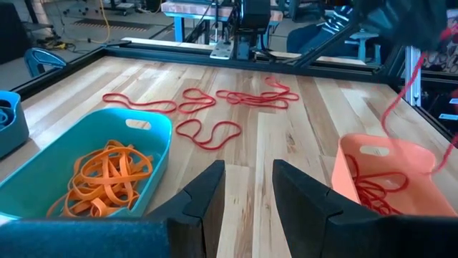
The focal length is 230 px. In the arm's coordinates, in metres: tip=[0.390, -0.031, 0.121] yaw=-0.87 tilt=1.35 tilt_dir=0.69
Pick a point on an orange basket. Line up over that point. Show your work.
Orange basket: pixel (409, 160)
Going straight down, the gripper lands: below the picture
Offset right in the picture ~ 0.201 m
Offset up in the picture ~ 0.123 m
Picture right, in the arm's axes = (cos(yaw), sin(yaw)) = (cos(-0.87), sin(-0.87)) = (0.645, -0.764)
Picture up, in the arm's axes = (-sin(yaw), cos(yaw)) = (0.764, 0.645)
Move = offset right * picture right + offset up * picture up = 0.201 * (0.645, -0.764) + 0.123 * (0.764, 0.645) = (0.224, -0.074) m
New position = tip + move = (0.390, -0.031) + (0.224, -0.074) = (0.614, -0.105) m
Length of the move = sqrt(0.224**2 + (-0.074)**2) = 0.236 m
Lined up to begin with (within 0.02 m)? 0.236 >= 0.02, so no
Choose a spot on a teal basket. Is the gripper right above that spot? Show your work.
Teal basket: pixel (13, 132)
Going straight down, the gripper lands: below the picture
Offset right in the picture ~ -0.276 m
Offset up in the picture ~ 0.157 m
Picture right, in the arm's axes = (cos(yaw), sin(yaw)) = (cos(-0.87), sin(-0.87)) = (0.645, -0.764)
Picture up, in the arm's axes = (-sin(yaw), cos(yaw)) = (0.764, 0.645)
Move = offset right * picture right + offset up * picture up = -0.276 * (0.645, -0.764) + 0.157 * (0.764, 0.645) = (-0.058, 0.312) m
New position = tip + move = (0.390, -0.031) + (-0.058, 0.312) = (0.332, 0.281) m
Length of the move = sqrt((-0.058)**2 + 0.312**2) = 0.317 m
Lined up (within 0.02 m)? 0.317 >= 0.02, so no
